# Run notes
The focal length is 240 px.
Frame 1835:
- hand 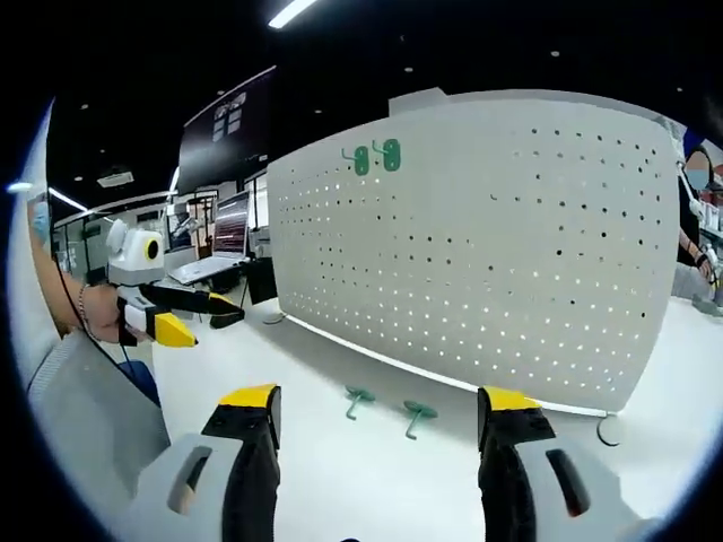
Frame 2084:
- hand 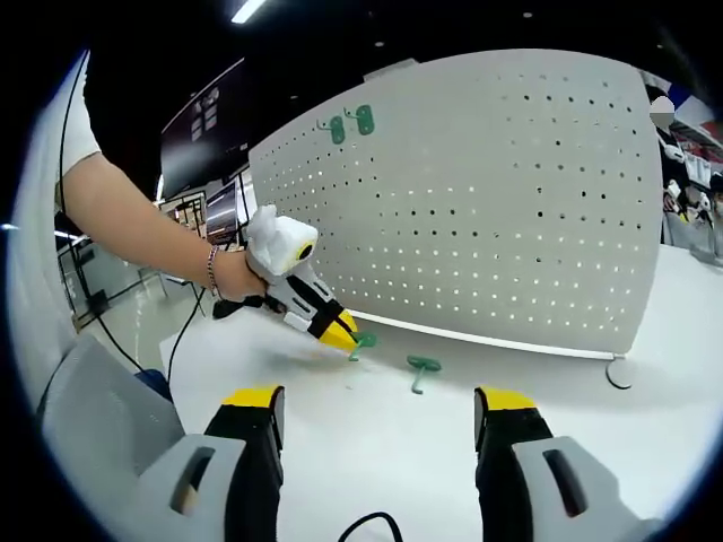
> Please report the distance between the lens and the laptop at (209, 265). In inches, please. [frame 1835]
27.9 inches
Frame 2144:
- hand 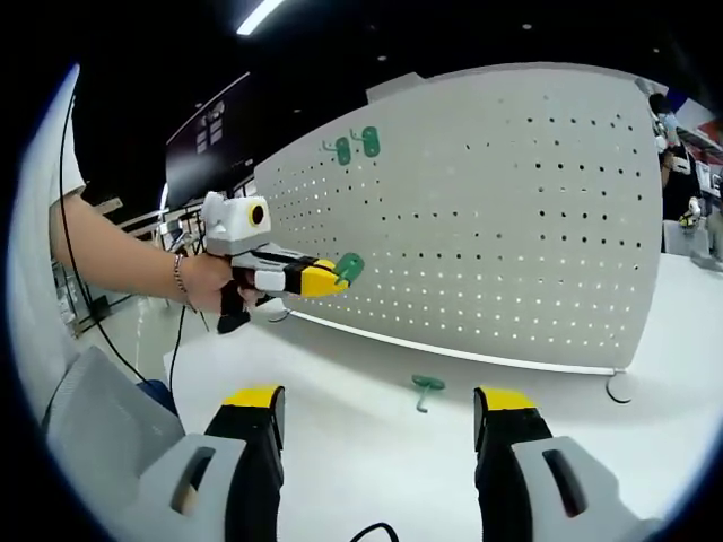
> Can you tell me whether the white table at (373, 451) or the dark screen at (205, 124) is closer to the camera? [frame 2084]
the white table
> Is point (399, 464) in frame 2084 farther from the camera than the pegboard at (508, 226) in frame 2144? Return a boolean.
false
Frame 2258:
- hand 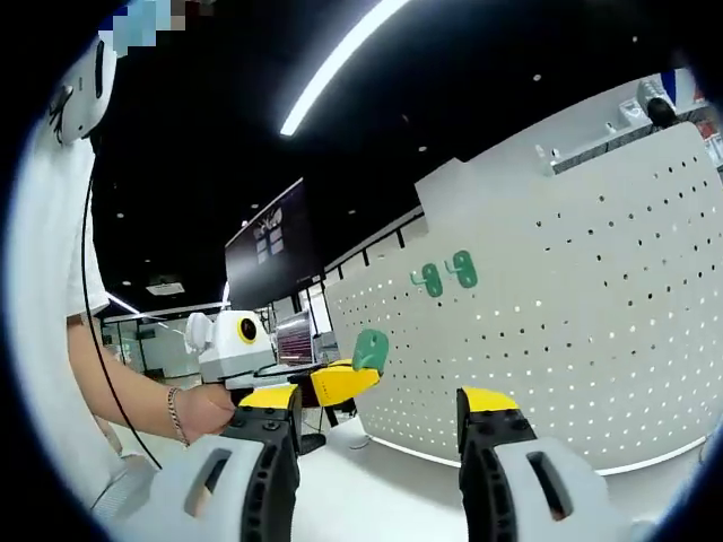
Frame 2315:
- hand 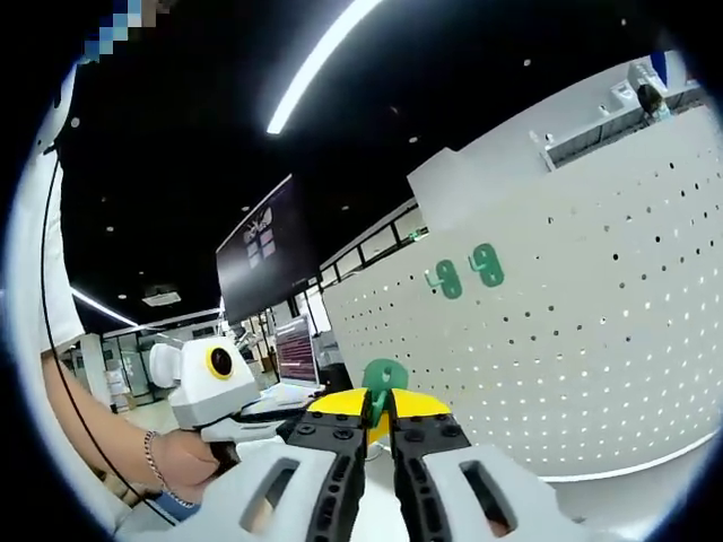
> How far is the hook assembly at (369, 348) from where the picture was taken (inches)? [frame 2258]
6.9 inches
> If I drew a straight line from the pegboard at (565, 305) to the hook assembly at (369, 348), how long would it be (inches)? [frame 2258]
7.7 inches
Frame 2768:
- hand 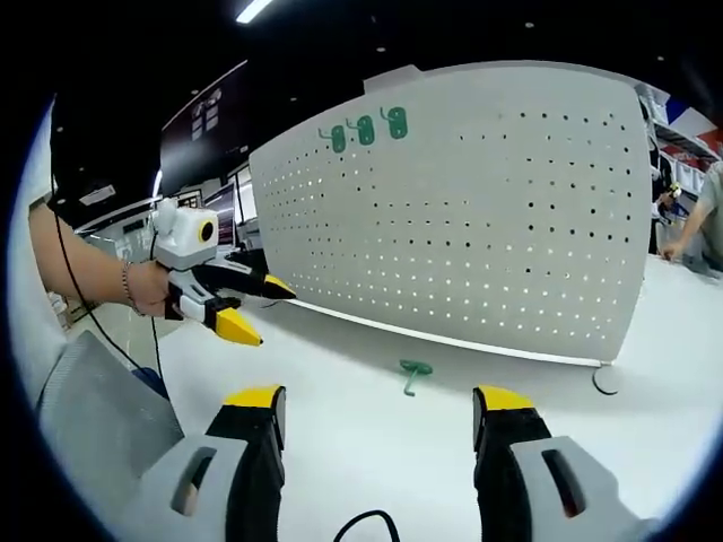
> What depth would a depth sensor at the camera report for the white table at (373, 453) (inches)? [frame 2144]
7.8 inches
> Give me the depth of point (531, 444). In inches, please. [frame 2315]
7.7 inches
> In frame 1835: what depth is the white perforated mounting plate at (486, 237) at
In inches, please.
9.5 inches
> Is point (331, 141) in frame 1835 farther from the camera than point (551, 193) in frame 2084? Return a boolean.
true
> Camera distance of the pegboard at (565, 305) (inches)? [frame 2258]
7.2 inches
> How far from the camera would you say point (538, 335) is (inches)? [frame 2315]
7.6 inches
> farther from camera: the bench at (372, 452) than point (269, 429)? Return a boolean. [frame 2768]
true
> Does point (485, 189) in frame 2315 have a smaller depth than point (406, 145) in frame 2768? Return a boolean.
false
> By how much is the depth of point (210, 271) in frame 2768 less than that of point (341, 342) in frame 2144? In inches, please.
6.5 inches
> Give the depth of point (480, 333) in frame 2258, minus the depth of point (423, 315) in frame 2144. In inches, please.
-3.1 inches
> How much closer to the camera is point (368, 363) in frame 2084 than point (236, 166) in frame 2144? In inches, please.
10.9 inches
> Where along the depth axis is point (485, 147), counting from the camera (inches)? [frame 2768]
8.6 inches
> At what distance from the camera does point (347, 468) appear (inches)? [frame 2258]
14.2 inches
